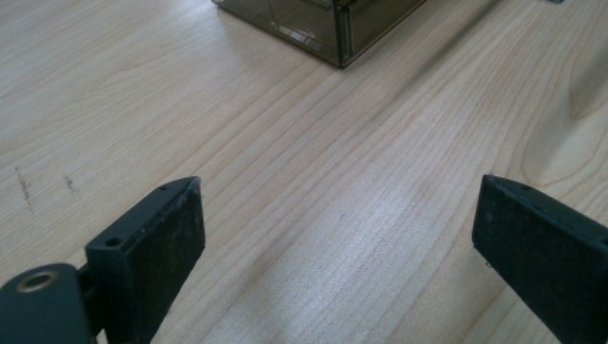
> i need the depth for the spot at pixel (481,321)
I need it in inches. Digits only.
4.1
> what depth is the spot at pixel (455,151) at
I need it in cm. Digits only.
13.9
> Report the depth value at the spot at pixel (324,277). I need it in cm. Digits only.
11.9
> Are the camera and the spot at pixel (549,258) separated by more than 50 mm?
yes
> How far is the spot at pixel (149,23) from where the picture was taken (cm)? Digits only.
24.1
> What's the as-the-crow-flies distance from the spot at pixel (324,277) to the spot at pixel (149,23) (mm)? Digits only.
236
